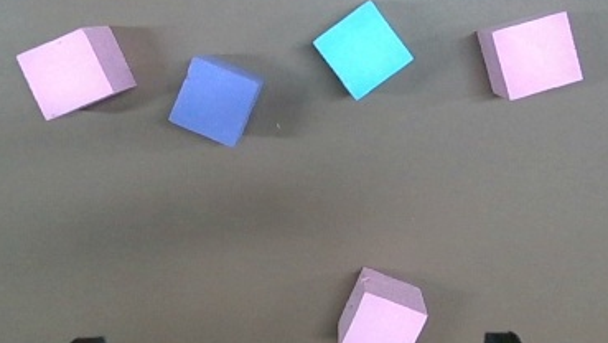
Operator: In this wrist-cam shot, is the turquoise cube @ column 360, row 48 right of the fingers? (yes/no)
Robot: Yes
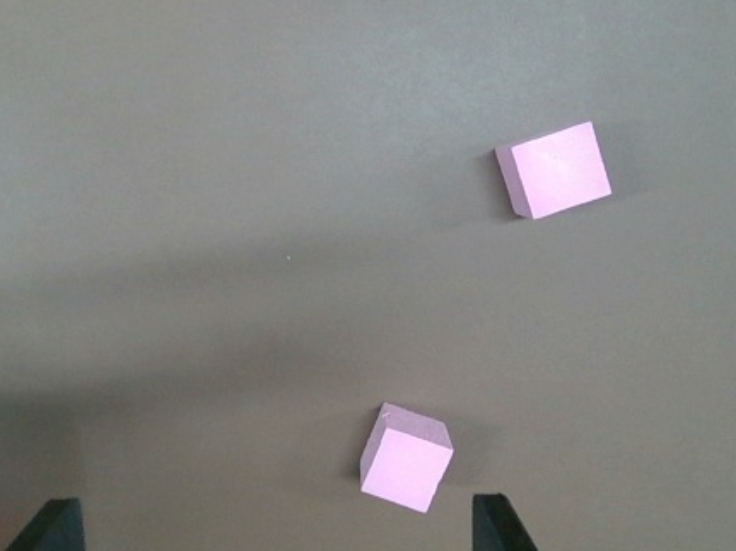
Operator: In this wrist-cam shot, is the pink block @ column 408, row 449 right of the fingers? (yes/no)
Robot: Yes
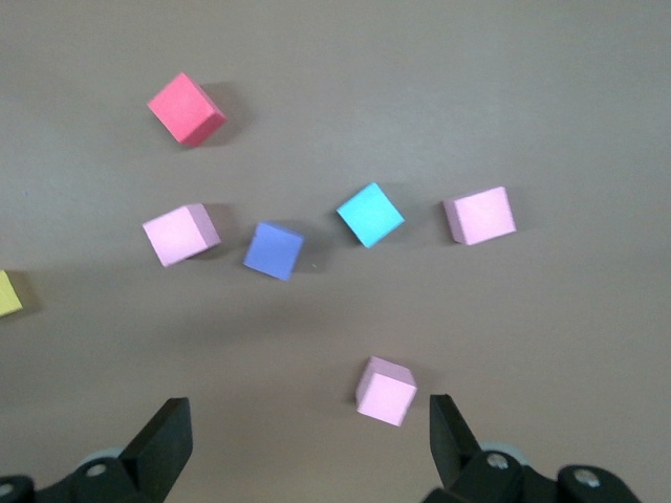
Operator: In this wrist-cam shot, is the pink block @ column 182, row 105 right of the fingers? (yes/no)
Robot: No
